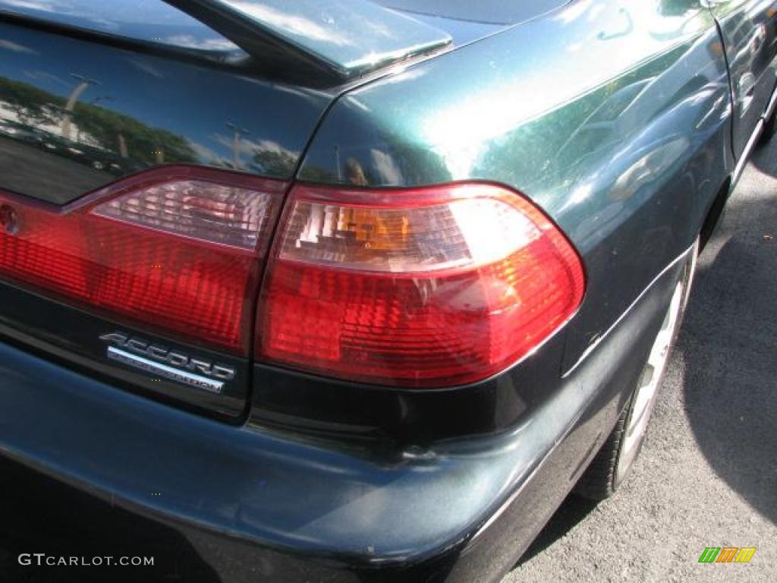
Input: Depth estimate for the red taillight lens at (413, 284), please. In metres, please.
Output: 1.319 metres
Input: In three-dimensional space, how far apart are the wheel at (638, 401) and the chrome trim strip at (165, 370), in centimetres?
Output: 88.9 centimetres
